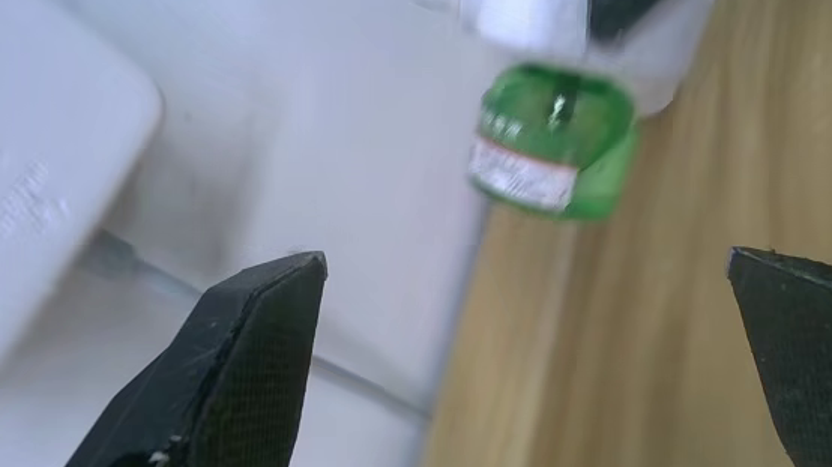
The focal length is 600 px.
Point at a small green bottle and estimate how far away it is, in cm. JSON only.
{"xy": [556, 141], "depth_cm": 13.1}
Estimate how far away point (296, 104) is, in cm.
22.9
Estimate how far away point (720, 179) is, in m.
0.255
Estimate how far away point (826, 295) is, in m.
0.076
